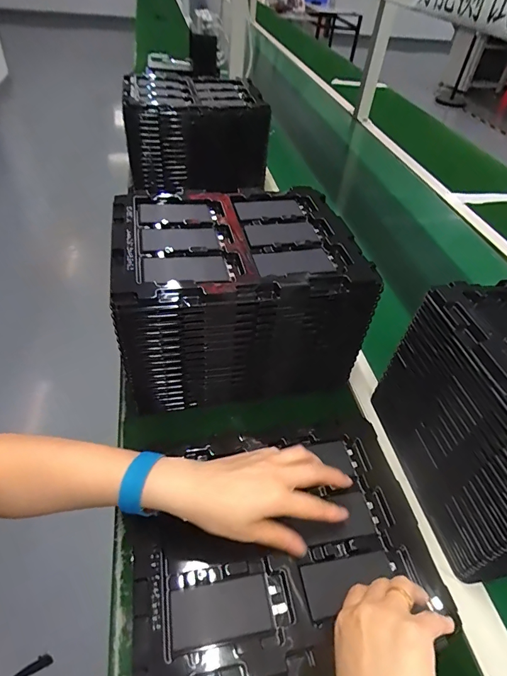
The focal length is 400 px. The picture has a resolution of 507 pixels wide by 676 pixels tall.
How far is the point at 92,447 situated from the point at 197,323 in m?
0.152

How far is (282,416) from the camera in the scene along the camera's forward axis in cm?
52.3

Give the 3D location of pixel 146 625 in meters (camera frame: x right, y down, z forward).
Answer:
(-0.087, 0.236, 0.328)

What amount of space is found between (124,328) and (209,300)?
0.086 m

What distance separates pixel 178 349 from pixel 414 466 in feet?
0.943

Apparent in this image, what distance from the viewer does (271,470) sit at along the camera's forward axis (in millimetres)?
369

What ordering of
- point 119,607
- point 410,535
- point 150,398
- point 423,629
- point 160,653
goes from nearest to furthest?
point 423,629
point 160,653
point 119,607
point 410,535
point 150,398

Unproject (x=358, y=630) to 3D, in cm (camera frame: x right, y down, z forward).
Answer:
(7.1, 19.6, 26.8)

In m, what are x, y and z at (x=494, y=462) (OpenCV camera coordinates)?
(0.198, 0.102, 0.328)

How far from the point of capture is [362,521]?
1.332 feet

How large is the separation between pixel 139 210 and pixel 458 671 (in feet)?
1.802

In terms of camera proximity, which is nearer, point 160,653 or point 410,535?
point 160,653

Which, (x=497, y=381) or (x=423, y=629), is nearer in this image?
(x=423, y=629)

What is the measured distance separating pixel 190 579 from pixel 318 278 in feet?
1.014

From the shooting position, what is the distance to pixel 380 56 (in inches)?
49.56

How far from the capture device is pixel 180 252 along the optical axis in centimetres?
43.1

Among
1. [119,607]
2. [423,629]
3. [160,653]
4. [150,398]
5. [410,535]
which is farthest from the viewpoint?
[150,398]

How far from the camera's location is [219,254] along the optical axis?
438 mm

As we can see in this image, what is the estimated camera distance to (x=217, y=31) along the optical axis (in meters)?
1.124

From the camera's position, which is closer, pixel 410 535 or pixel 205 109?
pixel 410 535

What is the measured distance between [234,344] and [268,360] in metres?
0.050

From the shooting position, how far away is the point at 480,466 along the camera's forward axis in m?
0.341

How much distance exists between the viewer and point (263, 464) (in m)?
0.372
